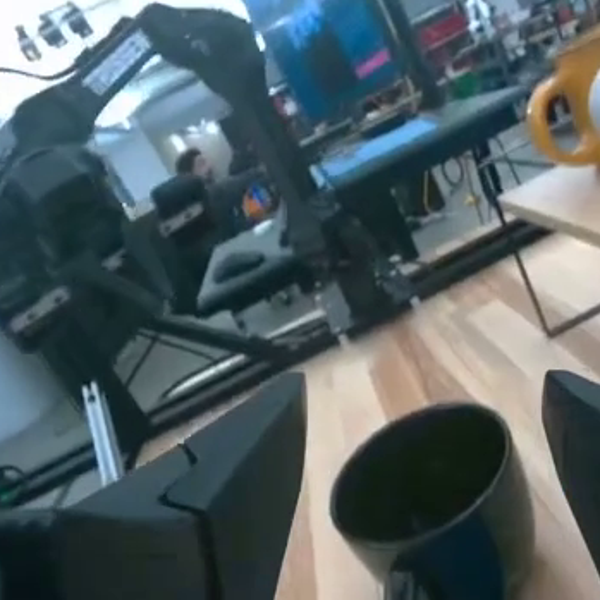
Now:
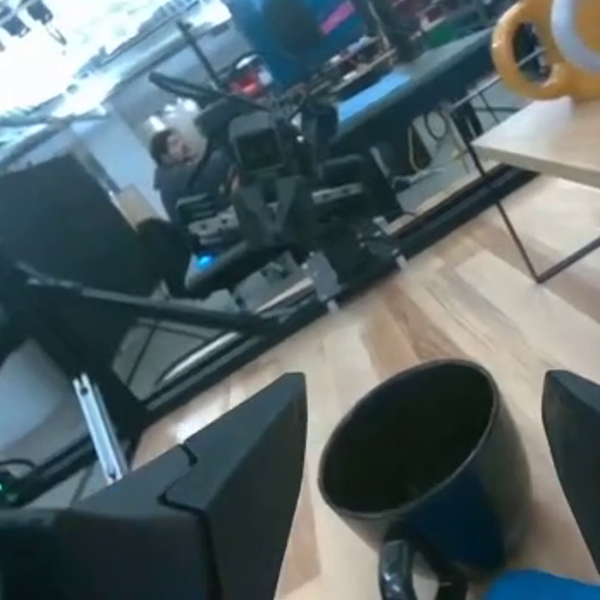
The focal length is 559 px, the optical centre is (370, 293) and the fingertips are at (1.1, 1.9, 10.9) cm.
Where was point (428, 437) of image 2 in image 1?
[436, 477]
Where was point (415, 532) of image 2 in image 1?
[421, 567]
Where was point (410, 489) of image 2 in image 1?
[416, 524]
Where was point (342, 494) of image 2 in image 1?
[352, 522]
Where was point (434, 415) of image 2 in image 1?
[443, 456]
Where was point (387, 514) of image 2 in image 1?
[395, 546]
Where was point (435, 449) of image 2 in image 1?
[441, 490]
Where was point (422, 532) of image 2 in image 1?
[427, 567]
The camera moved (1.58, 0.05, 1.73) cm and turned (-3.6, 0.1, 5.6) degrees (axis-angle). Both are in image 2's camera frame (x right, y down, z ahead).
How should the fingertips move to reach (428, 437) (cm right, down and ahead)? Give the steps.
Match in image 1: (436, 477)
Lens distortion: small
With the camera's turn undone = (436, 477) rotated by (3.6, -0.1, -5.6) degrees = (449, 432)
Shift in x = 449 - 428 = 21 px
Pixels from centre = 449 - 370 = 79 px
Depth = (focal length * move right - pixels from centre * move ahead) / shift = (559 * 1.58 - 79 * 1.73) / 21 = (883.22 - 136.67) / 21 = 746.55 / 21 = 35.5 cm
Right of the camera = (x - centre x) * depth / focal length = (428 - 370) * 35.5 / 559 = 3.7 cm
Down from the camera = (y - centre y) * depth / focal length = (437 - 293) * 35.5 / 559 = 9.1 cm
From the fingertips = (right, down, depth) - fingertips = (3.7, 9.1, 35.5) - (1.1, 1.9, 10.9) = (2.6, 7.2, 24.6) cm
Is that point where the fingertips would close? no
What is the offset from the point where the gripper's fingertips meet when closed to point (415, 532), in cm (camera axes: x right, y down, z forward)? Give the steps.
Match in image 1: (421, 567)
Lens distortion: small
With the camera's turn undone = (421, 567) rotated by (3.6, -0.1, -5.6) degrees = (443, 519)
Shift in x = 443 - 415 = 28 px
Pixels from centre = 443 - 370 = 73 px
Depth = (focal length * move right - pixels from centre * move ahead) / shift = (559 * 1.58 - 73 * 1.73) / 28 = (883.22 - 126.29) / 28 = 756.93 / 28 = 27.0 cm
Right of the camera = (x - centre x) * depth / focal length = (415 - 370) * 27.0 / 559 = 2.2 cm
Down from the camera = (y - centre y) * depth / focal length = (532 - 293) * 27.0 / 559 = 11.5 cm
From the fingertips = (right, down, depth) - fingertips = (2.2, 11.5, 27.0) - (1.1, 1.9, 10.9) = (1.1, 9.6, 16.1) cm
Is that point where the fingertips would close? no
